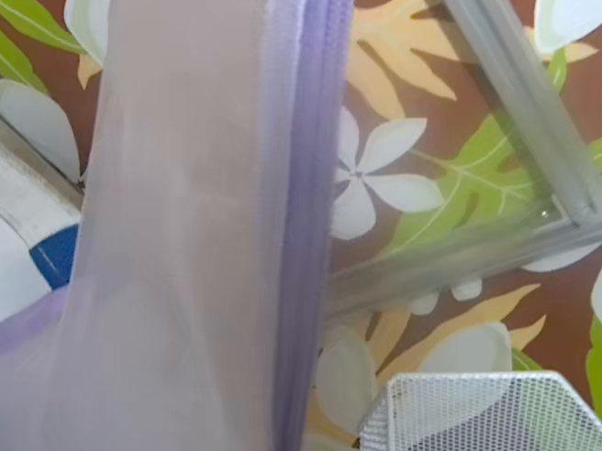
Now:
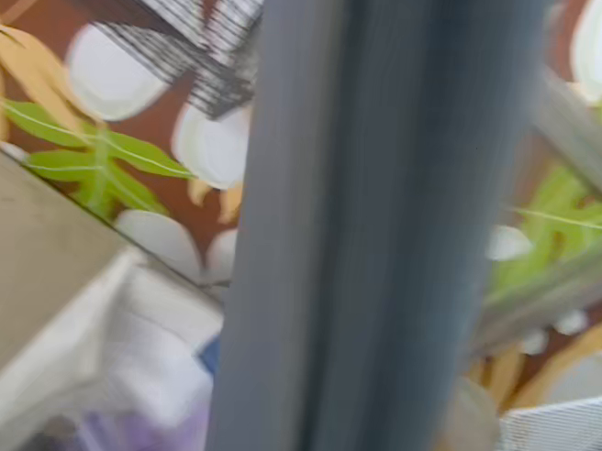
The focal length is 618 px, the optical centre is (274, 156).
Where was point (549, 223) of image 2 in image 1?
[467, 181]
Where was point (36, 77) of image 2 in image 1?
out of view
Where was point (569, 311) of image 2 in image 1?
[469, 277]
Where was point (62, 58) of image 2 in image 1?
out of view
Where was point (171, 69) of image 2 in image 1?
out of view
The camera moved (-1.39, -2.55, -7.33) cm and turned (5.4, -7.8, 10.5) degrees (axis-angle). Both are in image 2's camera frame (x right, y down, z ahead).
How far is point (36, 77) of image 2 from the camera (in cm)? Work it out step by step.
Match in image 1: out of view, so can't triangulate
Depth by eye ≈ 55.5 cm
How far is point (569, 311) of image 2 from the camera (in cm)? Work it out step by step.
Match in image 1: (469, 277)
Lens distortion: small, but non-square pixels can throw off triangulation
Depth by eye ≈ 57.2 cm
